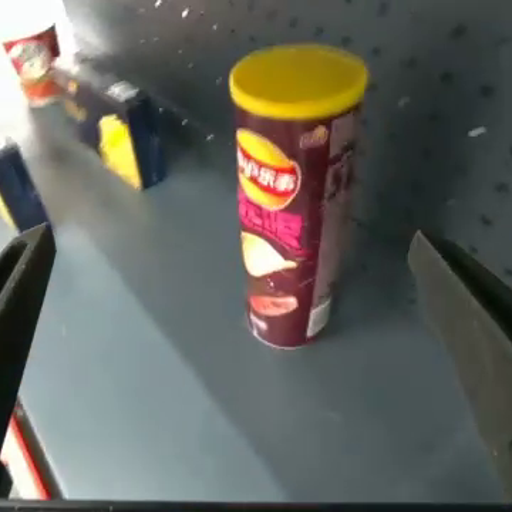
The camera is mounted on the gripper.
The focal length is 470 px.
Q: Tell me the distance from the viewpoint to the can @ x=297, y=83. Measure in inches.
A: 9.2 in
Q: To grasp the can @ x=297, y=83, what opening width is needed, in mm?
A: 66 mm
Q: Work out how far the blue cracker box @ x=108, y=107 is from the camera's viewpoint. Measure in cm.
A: 47.6 cm
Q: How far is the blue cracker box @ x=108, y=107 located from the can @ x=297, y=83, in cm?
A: 29.0 cm
